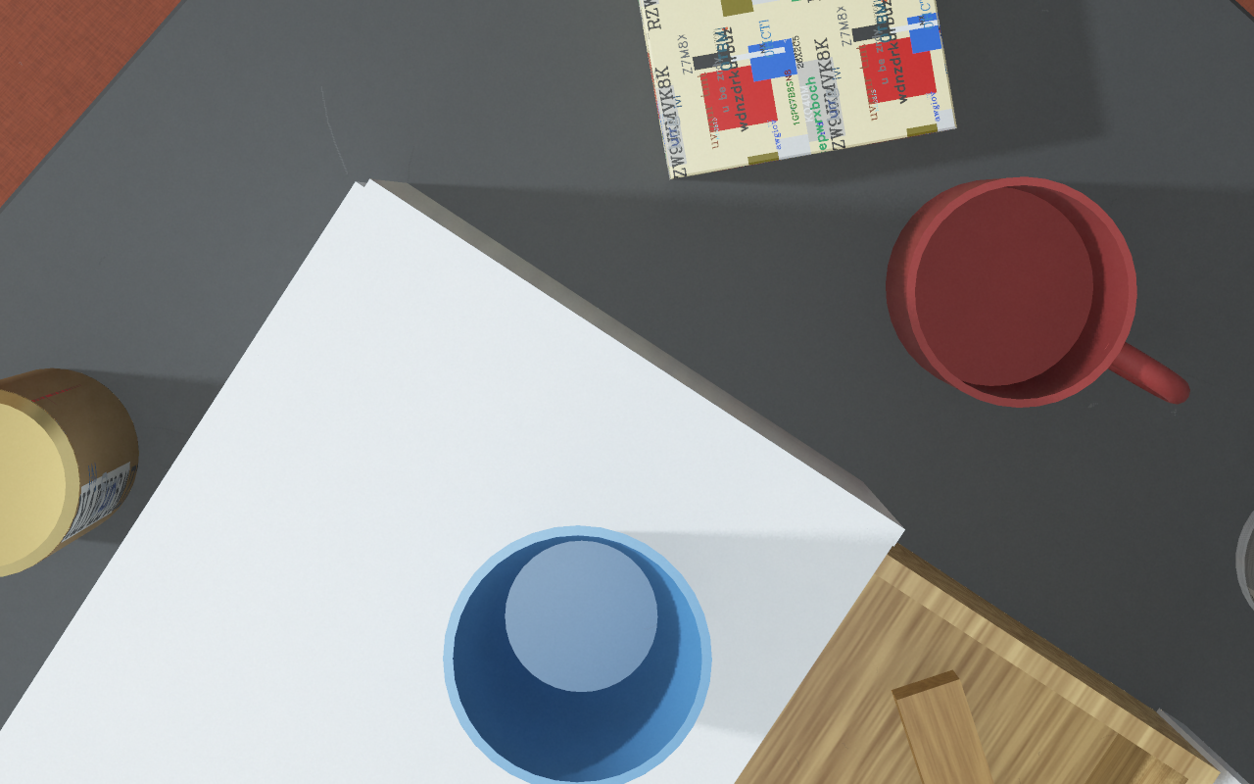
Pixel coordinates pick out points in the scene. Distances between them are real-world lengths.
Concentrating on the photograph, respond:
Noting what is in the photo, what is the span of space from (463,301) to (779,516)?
0.416ft

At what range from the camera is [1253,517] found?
40.63 inches

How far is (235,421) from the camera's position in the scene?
880 millimetres

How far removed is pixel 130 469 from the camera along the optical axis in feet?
3.331

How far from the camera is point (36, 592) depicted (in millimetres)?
1039

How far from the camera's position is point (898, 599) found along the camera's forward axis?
3.381 ft

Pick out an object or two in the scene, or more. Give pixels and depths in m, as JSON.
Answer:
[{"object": "mug", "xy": [1019, 294], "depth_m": 1.028}]

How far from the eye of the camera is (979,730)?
1.034 metres

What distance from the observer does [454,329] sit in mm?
878

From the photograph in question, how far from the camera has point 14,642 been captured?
1.040m

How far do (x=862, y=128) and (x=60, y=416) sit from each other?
1.020ft

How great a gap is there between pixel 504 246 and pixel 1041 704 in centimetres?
27.5

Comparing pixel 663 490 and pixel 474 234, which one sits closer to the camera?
pixel 663 490

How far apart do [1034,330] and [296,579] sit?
1.040 feet

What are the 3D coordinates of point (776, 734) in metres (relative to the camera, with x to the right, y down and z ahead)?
(0.058, 0.133, 1.034)

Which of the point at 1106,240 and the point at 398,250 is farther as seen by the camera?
the point at 1106,240

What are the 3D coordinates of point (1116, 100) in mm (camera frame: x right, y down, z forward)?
(189, -113, 1027)
